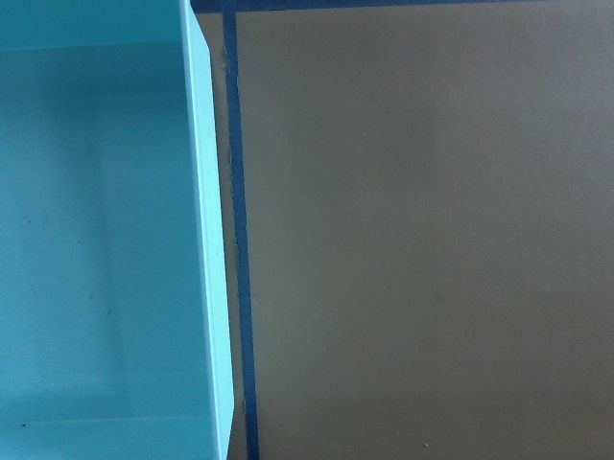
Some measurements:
1. Give the depth of pixel (118,155) relative to the camera. [centimeters] Tell me briefly.
Maybe 34.9 cm.
2. please estimate depth for pixel (361,212)
[centimeters] Answer in a sentence.
Its depth is about 35.9 cm.
3. Report the depth value at pixel (146,242). [centimeters] Tell me briefly.
Looks like 35.8 cm.
4. What's the distance to pixel (555,351) from the camera position, in centimeters? Tell me briefly.
Around 37.4 cm.
5. distance from camera to pixel (495,224), in centimeters? Tell me briefly.
Close to 36.1 cm.
6. I want to know how far pixel (11,62) is from pixel (555,351). [centimeters] Tell me briefly.
Looks like 49.6 cm.
7. What depth does the camera see pixel (11,62) at, in centimeters? Tell me briefly.
About 34.0 cm.
8. Estimate how far from the lens pixel (15,83) is. [centimeters] Answer in a sentence.
Pixel (15,83) sits about 34.2 cm away.
